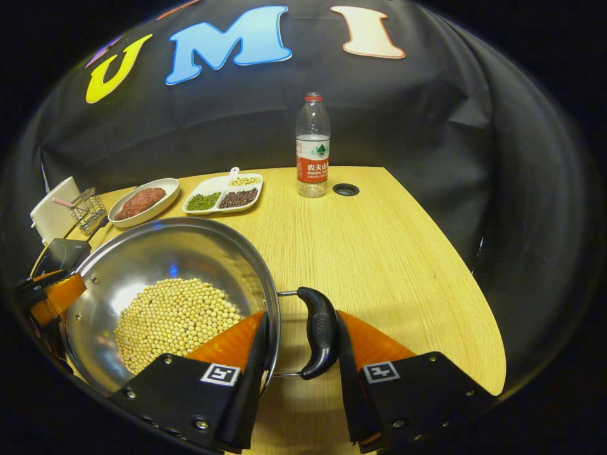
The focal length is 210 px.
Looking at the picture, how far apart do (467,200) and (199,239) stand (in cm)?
66.1

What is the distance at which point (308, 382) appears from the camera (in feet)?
0.410

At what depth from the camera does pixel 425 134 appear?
43.8 cm

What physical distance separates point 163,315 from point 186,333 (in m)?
0.041

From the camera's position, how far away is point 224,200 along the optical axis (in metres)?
0.371

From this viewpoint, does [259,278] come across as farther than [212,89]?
No

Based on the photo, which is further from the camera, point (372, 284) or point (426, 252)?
point (426, 252)

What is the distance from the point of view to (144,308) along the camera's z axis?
16.9 cm

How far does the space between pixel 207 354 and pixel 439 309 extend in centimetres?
22.8

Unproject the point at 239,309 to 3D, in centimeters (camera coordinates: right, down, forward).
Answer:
(-6.3, 9.2, 18.0)

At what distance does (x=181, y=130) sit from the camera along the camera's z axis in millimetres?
434

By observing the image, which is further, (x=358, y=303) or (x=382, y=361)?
(x=358, y=303)

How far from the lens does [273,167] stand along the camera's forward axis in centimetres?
53.3

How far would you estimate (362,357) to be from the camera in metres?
0.077

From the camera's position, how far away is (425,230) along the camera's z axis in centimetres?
29.1

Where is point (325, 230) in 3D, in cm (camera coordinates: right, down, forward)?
(3.4, 0.6, 30.2)

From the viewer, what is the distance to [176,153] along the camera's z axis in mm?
478

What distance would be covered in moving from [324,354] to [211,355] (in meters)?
0.062

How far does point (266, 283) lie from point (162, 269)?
16.7cm

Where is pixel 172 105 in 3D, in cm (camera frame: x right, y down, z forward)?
(-35.9, -39.3, 37.6)

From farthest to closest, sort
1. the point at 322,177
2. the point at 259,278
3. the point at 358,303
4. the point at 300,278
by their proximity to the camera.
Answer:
the point at 322,177, the point at 300,278, the point at 358,303, the point at 259,278

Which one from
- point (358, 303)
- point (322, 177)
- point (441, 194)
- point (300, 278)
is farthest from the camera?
point (441, 194)

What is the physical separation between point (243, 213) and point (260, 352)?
0.972 feet
